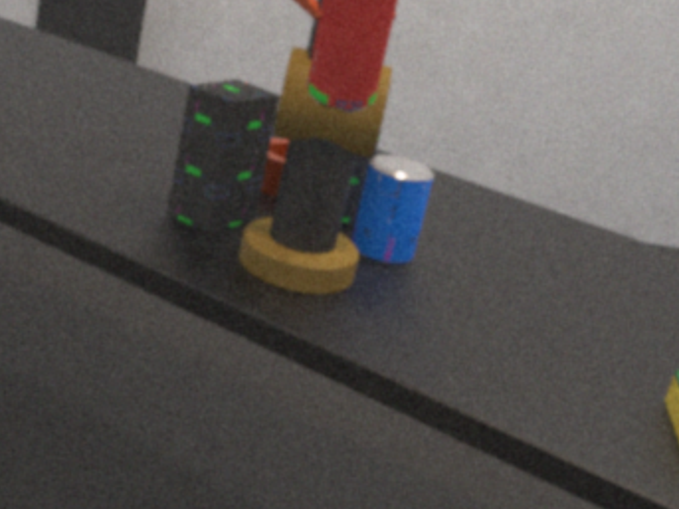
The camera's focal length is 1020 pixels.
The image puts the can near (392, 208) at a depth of 45.2 inches.
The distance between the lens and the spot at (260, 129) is 45.2 inches.
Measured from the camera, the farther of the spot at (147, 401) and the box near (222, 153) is the spot at (147, 401).
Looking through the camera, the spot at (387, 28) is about 28.2 inches away.
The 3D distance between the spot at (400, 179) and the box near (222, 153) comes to 7.9 inches.
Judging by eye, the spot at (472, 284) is 46.5 inches from the camera.
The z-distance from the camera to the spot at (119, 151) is 52.5 inches.
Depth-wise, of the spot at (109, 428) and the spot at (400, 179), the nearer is the spot at (400, 179).
